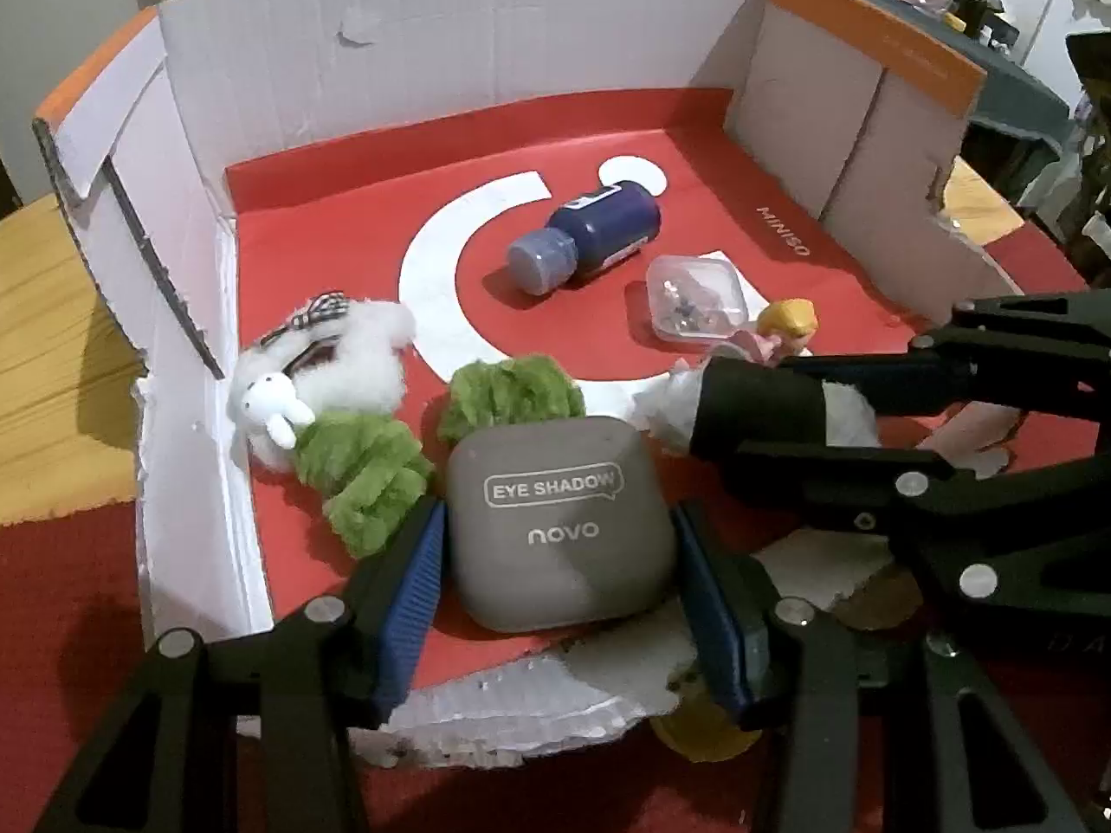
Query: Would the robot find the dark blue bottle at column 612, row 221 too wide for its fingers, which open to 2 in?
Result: No.
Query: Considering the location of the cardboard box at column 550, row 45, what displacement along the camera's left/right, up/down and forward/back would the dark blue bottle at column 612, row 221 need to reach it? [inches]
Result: 0.8 to the left / 3.4 up / 0.8 forward
